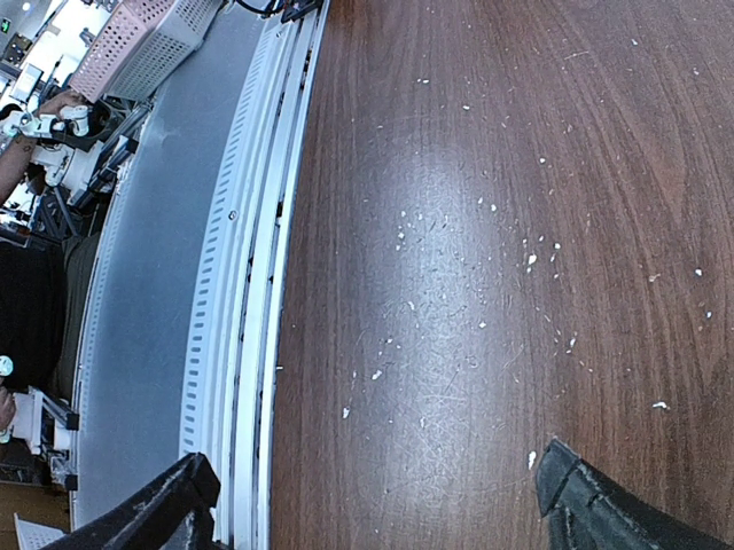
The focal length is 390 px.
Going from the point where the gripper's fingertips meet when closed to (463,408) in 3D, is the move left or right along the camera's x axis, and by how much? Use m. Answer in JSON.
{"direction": "right", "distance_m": 0.047}

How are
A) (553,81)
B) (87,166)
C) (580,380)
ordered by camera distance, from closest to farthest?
1. (580,380)
2. (553,81)
3. (87,166)

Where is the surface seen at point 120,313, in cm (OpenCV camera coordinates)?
(-36.3, 5.9, 47.9)

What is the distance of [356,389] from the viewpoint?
0.236 m

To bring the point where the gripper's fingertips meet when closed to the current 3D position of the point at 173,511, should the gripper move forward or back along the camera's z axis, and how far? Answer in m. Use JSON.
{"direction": "back", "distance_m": 0.022}

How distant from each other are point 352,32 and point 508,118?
22.9 centimetres

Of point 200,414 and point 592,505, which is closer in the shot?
point 592,505

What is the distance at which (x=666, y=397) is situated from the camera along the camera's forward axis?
139mm

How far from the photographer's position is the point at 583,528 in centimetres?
7.2

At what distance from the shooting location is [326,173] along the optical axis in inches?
12.16

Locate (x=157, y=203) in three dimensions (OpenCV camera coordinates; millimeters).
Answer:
(-311, -100, 499)

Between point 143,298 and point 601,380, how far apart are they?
490mm

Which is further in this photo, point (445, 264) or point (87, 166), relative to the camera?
point (87, 166)

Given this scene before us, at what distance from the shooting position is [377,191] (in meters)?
0.272

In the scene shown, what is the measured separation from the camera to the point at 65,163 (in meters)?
0.784

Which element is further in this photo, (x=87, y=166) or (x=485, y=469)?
(x=87, y=166)

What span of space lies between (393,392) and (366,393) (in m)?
0.019

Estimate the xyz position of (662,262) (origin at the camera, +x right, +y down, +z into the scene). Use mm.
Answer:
(144, -5, 156)

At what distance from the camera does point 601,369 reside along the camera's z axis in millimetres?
161

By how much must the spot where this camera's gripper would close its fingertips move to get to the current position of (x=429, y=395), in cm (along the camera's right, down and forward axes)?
(3.0, 1.4, 11.6)

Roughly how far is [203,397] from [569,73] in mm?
386

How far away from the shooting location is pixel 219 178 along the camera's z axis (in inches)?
15.88

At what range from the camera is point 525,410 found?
176 millimetres

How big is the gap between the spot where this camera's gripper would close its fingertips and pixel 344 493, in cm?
15.2

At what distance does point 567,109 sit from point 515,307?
0.129 meters

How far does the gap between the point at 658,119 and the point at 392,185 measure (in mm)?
181

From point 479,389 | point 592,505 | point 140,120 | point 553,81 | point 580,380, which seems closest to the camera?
point 592,505
